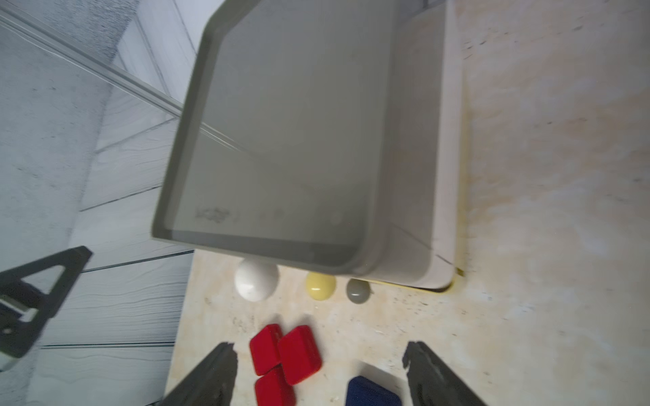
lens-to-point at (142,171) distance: 58 cm
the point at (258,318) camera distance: 40 cm
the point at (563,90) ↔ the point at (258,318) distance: 47 cm
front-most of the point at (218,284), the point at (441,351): The point at (441,351)
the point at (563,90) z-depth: 21 cm
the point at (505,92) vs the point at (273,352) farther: The point at (273,352)
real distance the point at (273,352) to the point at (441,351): 23 cm
